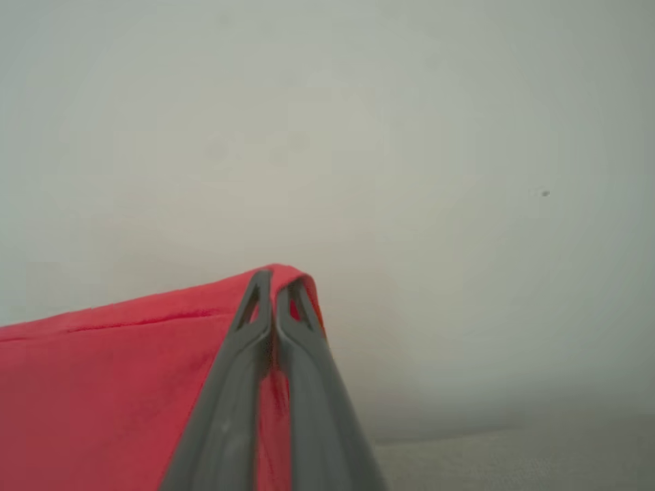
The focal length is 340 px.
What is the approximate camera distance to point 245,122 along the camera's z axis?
1.058 ft

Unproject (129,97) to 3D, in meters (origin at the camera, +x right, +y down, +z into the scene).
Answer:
(-0.194, -0.146, 0.317)

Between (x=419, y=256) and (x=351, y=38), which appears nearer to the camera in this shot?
(x=351, y=38)

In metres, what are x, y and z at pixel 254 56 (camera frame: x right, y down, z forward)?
(-0.066, -0.168, 0.304)

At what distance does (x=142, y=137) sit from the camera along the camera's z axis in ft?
1.08

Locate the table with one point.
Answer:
[568, 451]

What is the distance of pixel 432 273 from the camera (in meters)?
0.37

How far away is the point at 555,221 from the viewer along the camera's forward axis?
35.0cm

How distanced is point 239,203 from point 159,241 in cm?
10.8

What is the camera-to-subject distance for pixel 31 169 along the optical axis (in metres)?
0.34

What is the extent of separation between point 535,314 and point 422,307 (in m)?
0.12

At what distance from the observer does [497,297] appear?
380 millimetres

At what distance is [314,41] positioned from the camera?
0.982 ft

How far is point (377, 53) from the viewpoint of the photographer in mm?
302

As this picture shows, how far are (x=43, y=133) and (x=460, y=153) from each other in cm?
42.7

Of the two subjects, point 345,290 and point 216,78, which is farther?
point 345,290

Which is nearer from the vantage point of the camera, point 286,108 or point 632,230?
point 286,108

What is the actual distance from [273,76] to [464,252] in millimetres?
253
